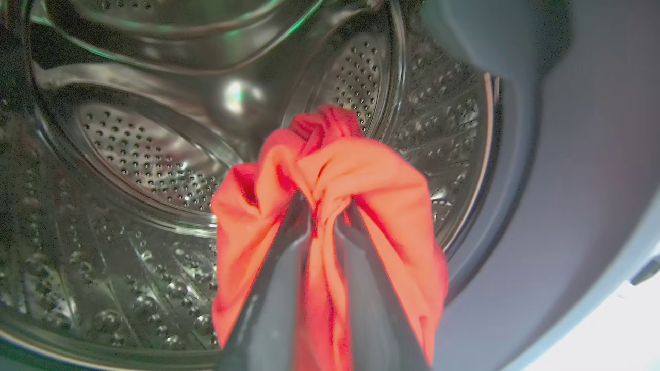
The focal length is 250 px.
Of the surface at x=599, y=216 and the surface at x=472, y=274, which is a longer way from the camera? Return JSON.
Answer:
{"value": "surface at x=472, y=274"}
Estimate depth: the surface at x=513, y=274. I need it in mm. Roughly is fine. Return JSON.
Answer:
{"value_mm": 169}
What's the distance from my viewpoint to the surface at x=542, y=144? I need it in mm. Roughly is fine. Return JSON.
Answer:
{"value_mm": 138}
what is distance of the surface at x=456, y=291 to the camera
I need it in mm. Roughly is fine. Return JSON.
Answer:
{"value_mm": 207}
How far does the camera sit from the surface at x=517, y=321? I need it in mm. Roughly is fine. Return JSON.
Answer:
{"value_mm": 163}
